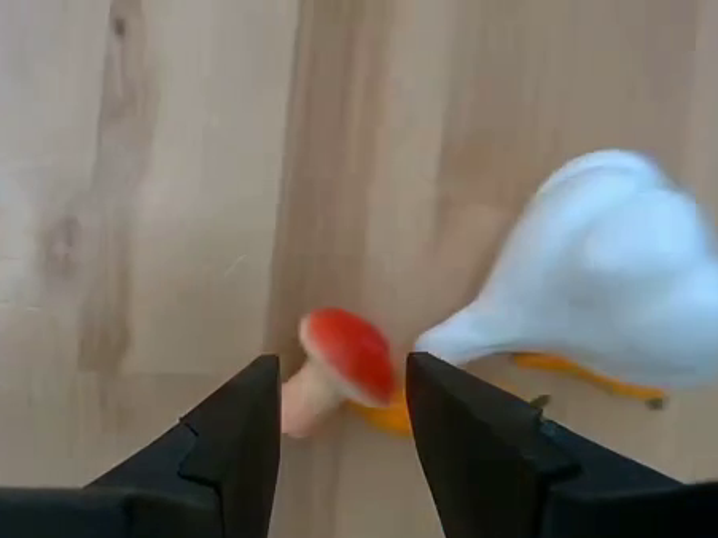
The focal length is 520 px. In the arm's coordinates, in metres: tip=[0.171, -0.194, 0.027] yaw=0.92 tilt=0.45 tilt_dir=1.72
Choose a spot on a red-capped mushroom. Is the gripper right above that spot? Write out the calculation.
Red-capped mushroom: pixel (339, 363)
Spot straight below the gripper: (316, 370)
Offset right in the picture ~ 0.005 m
Offset up in the picture ~ 0.002 m
Picture right, in the arm's axes = (cos(yaw), sin(yaw)) = (cos(0.92), sin(0.92)) = (0.606, 0.796)
Picture up, in the arm's axes = (-sin(yaw), cos(yaw)) = (-0.796, 0.606)
Move = offset right * picture right + offset up * picture up = 0.005 * (0.606, 0.796) + 0.002 * (-0.796, 0.606) = (0.001, 0.005) m
New position = tip + move = (0.171, -0.194) + (0.001, 0.005) = (0.172, -0.189) m
Distance to move = sqrt(0.001**2 + 0.005**2) = 0.005 m
Lined up (within 0.02 m)? 0.005 < 0.02, so yes
